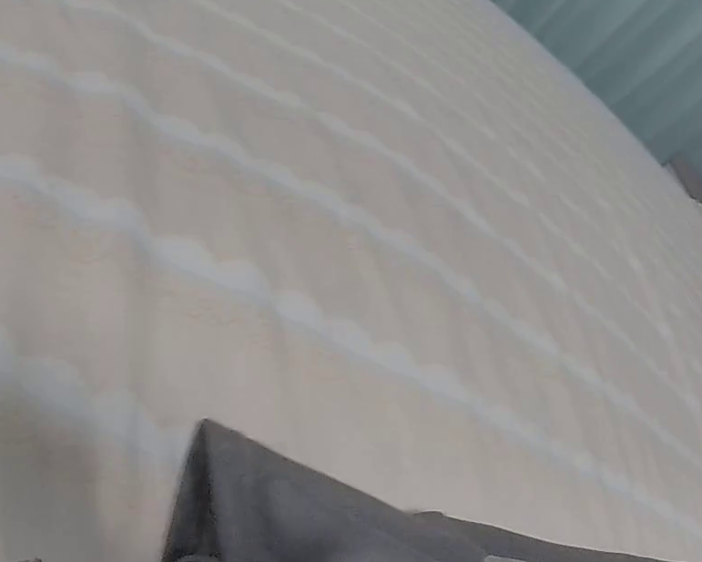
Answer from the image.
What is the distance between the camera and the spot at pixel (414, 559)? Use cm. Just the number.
15.6
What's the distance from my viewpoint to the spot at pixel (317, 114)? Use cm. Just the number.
30.3
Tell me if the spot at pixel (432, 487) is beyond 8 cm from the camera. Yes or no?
Yes.
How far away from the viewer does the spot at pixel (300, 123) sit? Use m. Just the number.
0.286
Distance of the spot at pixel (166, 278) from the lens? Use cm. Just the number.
17.3
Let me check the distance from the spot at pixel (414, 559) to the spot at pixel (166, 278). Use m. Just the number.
0.142
